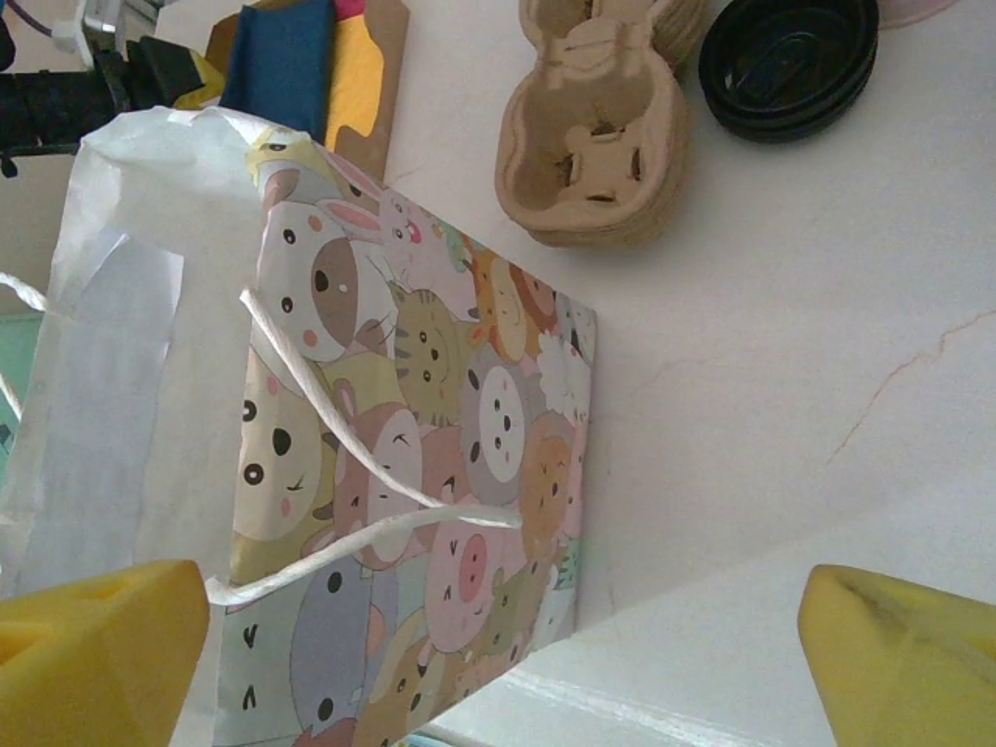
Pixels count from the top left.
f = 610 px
How much more forward travel do the fingers need to be level with the cup carrier? Measure in centimetres. Number only.
33.7
What's the tool-frame vertical offset between the gripper's line and the cup carrier? Measure in centimetres. Number only. Count up as positive.
+3.1
how far in front of the tool tip is the printed paper bag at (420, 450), along the approach
Measure in centimetres. Number only.
11.4
If the gripper were to line up with the printed paper bag, would it shift left or right?
left
is the cup carrier more right than the gripper fingers
Yes or no?
Yes
